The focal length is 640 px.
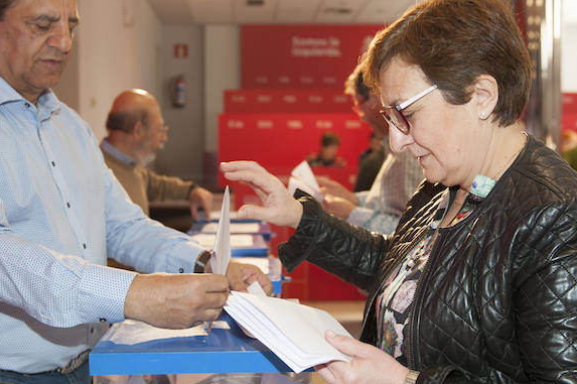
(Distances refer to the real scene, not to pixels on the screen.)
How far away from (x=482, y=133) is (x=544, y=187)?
0.57ft

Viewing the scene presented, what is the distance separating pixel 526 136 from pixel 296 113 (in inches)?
409

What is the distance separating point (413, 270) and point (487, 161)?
0.79 ft

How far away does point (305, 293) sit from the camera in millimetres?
6181

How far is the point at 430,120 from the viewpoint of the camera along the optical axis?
1140mm

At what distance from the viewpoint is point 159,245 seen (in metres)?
1.72

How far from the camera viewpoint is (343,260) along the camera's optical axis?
161cm

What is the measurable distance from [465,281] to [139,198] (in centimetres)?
330

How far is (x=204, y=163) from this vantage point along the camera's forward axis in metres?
13.2

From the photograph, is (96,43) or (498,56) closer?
(498,56)

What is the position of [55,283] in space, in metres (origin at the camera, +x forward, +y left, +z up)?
(1.12, 0.41, -0.16)

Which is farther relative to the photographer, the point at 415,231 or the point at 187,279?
the point at 415,231

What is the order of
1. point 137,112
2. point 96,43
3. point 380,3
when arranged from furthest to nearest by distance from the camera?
point 380,3 → point 96,43 → point 137,112

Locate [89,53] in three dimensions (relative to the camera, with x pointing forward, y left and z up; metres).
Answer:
(6.60, 2.07, 1.43)

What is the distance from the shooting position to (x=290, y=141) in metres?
10.6

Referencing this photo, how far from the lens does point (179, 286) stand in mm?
1069

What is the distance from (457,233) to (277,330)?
37 centimetres

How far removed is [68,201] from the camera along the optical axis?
151cm

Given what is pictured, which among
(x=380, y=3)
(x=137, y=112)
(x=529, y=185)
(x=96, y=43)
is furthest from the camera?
(x=380, y=3)

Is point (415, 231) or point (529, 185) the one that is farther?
point (415, 231)

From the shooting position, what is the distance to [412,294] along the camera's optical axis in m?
1.16

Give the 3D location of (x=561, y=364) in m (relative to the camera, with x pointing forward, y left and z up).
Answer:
(0.92, -0.39, -0.25)

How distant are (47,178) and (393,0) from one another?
10.6m
